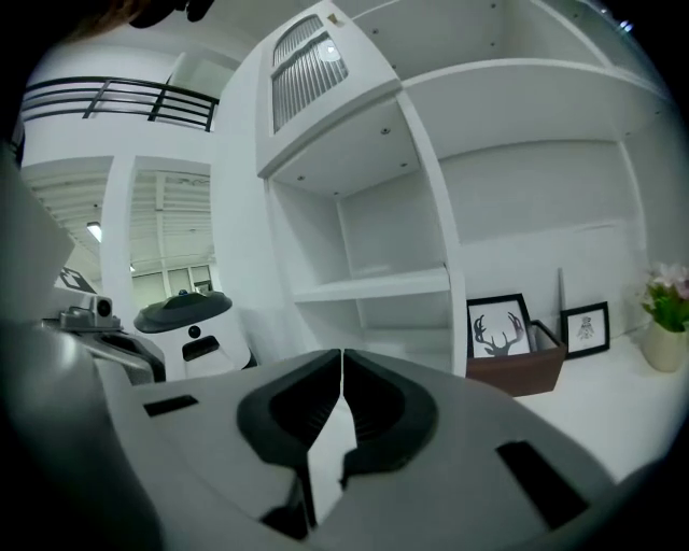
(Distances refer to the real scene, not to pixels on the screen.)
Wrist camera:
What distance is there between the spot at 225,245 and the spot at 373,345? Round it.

It comes to 1.24 m.

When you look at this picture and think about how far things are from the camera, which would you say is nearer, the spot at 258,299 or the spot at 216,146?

It's the spot at 258,299.

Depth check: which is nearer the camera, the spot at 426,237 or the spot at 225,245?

The spot at 426,237, by the look of it.

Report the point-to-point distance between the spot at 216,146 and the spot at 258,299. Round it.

I'd say 1.59 m.

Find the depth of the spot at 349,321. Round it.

That's 0.44 m.

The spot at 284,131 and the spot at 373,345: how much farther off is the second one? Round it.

It's 0.25 m deeper.

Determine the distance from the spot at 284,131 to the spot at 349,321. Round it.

Estimated: 0.46 m.

